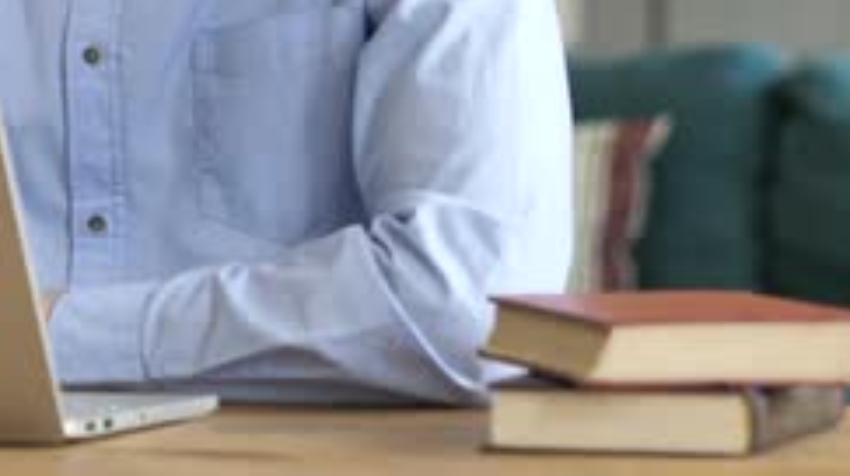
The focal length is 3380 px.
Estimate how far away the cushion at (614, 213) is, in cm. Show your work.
Endpoints: (622, 119), (619, 289)
True size ≈ 24.4 cm
Size in pixels = √((622 - 619)² + (289 - 119)²) = 170 px
Depth = focal length · true size / size in pixels = 3380 · 24.4 / 170 = 485.1 cm
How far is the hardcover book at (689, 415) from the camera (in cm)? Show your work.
Endpoints: (487, 417), (838, 424)
True size ≈ 16.9 cm
Size in pixels = √((838 - 487)² + (424 - 417)²) = 351 px
Depth = focal length · true size / size in pixels = 3380 · 16.9 / 351 = 162.7 cm
